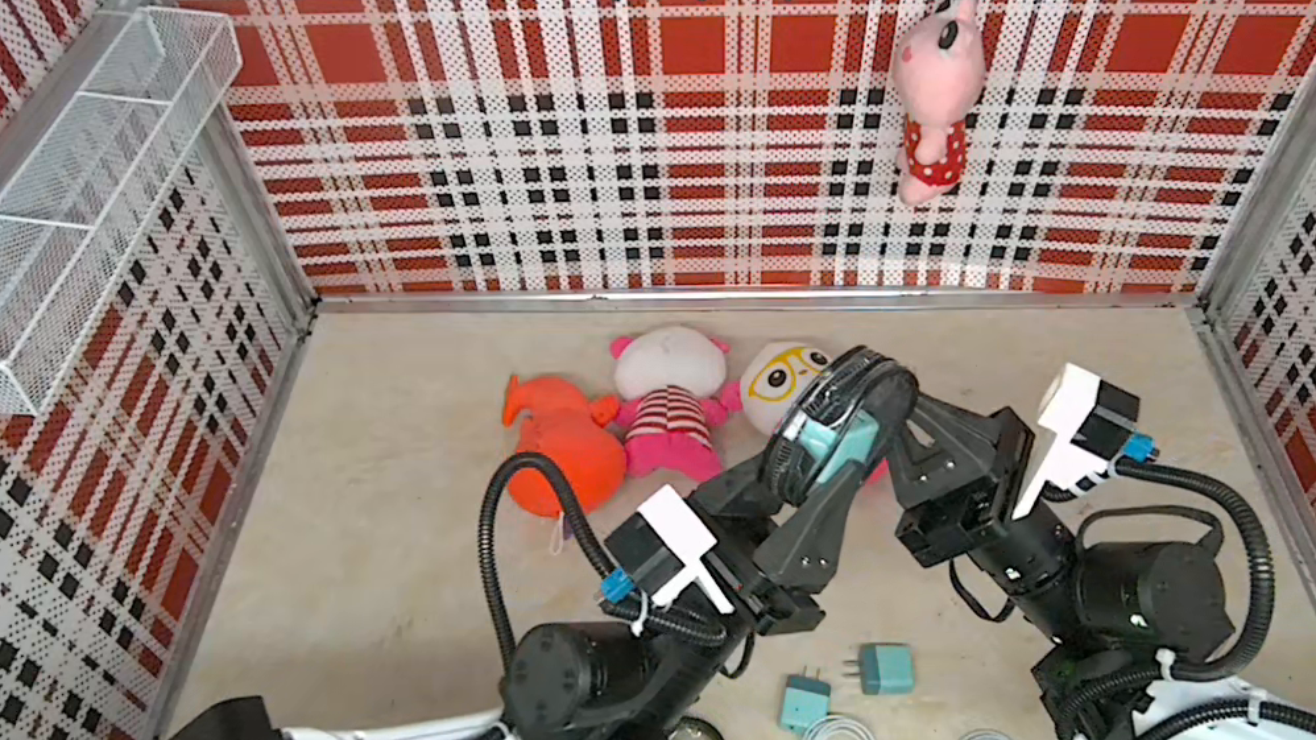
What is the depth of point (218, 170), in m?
1.069
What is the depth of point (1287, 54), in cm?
101.8
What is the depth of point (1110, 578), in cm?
54.2
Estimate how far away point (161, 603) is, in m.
0.977
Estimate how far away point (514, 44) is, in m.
1.007
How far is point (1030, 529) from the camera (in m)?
0.584
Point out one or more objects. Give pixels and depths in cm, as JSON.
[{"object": "white wire mesh basket", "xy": [98, 168], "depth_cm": 81.4}, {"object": "pink hanging plush toy", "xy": [940, 53], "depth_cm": 91.3}]
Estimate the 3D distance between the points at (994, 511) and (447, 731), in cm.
32.8
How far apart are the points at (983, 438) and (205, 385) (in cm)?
87.6
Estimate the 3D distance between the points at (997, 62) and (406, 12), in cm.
61.7
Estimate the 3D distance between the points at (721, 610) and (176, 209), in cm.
80.8
